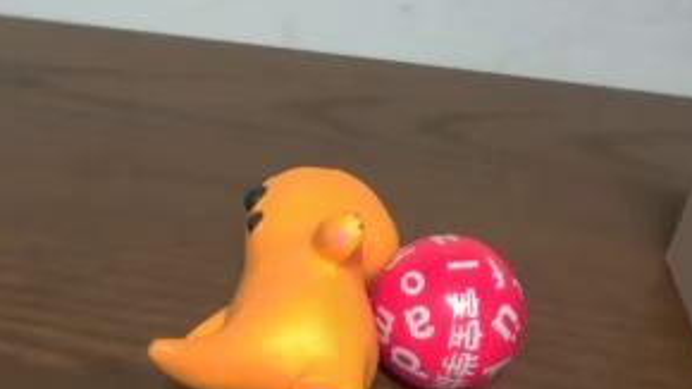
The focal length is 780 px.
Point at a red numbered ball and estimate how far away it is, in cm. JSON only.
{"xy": [449, 299], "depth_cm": 29.1}
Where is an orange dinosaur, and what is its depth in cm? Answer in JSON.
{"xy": [277, 356], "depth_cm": 25.3}
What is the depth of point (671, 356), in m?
0.362
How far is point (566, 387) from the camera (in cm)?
33.8
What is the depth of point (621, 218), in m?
0.461
